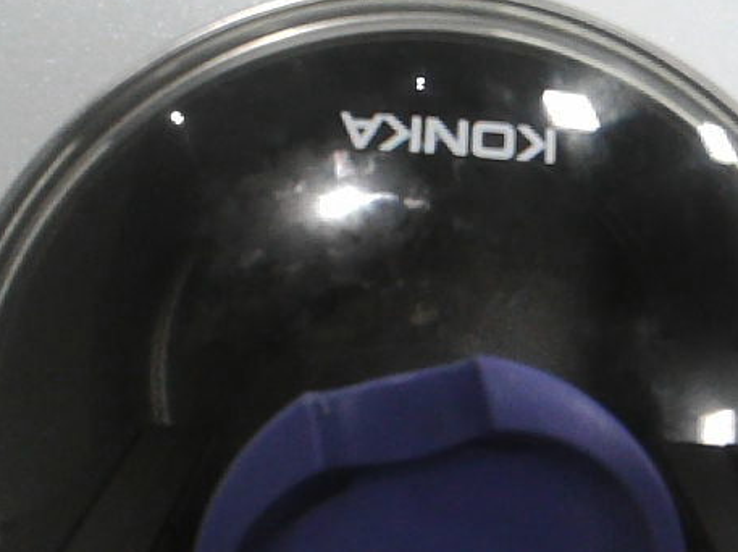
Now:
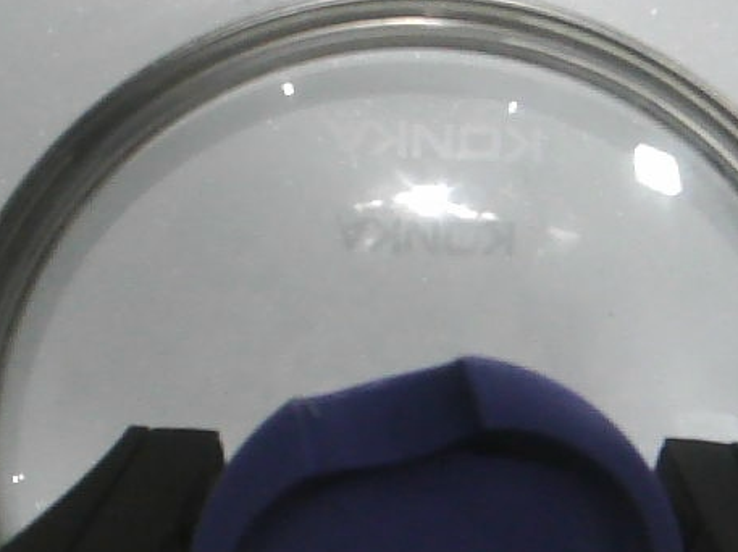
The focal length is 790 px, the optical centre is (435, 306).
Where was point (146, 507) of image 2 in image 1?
on the gripper
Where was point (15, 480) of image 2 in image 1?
out of view
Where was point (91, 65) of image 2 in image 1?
out of view
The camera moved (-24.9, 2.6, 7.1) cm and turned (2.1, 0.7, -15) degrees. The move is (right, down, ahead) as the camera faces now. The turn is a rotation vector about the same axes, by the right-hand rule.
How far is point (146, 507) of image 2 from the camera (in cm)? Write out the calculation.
Match in image 1: it moves with the camera, so can't triangulate
Depth ≈ 9.0 cm
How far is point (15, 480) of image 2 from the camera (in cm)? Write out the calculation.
Match in image 1: out of view, so can't triangulate
Depth ≈ 15.5 cm
